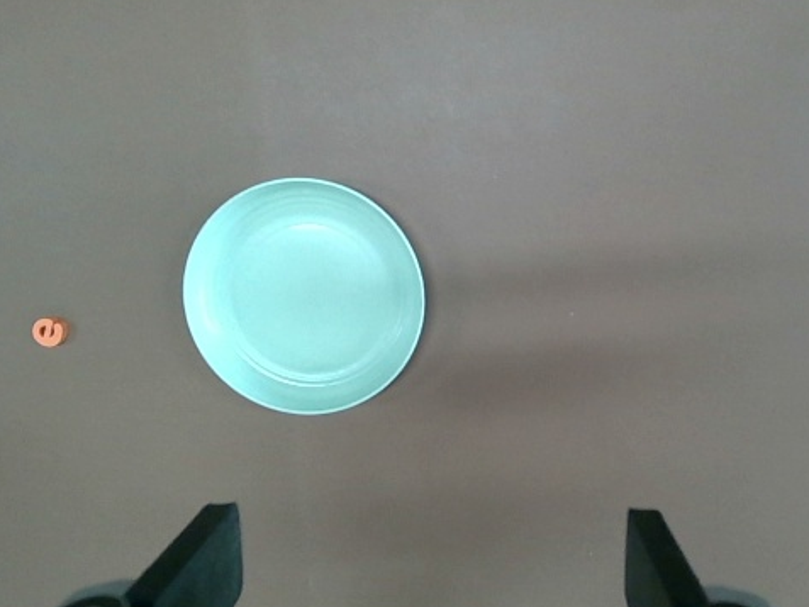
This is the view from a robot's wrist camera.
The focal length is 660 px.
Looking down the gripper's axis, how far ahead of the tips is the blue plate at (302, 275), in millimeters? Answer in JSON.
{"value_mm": 399}
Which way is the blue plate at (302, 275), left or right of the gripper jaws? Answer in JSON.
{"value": "left"}
